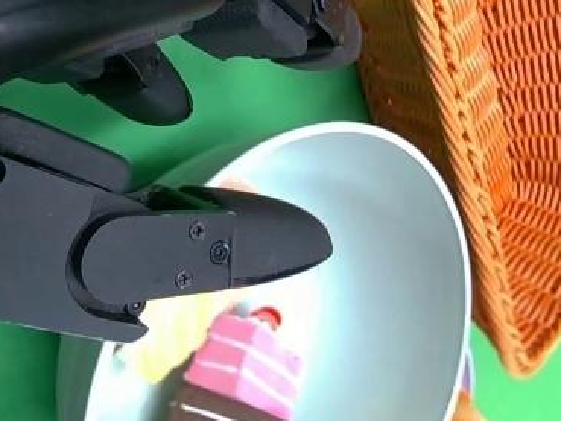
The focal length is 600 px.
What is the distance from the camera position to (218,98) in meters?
0.300

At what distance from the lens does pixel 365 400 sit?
33.6 cm

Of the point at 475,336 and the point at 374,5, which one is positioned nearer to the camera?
the point at 374,5

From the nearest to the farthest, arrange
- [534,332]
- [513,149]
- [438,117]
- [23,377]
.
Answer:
[23,377], [438,117], [534,332], [513,149]

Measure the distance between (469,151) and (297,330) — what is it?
0.136 m

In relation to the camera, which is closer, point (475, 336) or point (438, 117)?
point (438, 117)

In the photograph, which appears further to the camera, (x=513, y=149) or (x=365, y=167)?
(x=513, y=149)

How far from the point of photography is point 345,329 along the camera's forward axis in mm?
345

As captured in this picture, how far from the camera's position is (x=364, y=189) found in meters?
0.292

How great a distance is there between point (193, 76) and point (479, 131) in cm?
24.5

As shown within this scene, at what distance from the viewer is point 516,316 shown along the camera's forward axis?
41.4cm

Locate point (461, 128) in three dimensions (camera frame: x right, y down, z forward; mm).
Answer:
(88, -40, 294)

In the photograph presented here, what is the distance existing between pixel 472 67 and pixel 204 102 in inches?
8.91

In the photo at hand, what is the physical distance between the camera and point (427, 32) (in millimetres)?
271

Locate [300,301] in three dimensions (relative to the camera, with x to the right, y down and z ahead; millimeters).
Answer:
(11, 51, 341)

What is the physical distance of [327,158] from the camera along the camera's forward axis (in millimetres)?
269

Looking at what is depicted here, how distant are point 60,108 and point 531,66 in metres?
0.339

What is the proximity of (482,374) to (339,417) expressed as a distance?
0.234 meters

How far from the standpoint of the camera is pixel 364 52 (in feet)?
1.140

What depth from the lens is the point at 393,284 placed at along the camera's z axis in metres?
0.327

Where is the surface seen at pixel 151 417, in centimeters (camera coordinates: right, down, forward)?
(-6.0, 9.5, 27.9)

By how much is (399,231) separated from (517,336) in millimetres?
118

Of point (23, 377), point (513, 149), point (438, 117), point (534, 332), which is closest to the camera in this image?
point (23, 377)
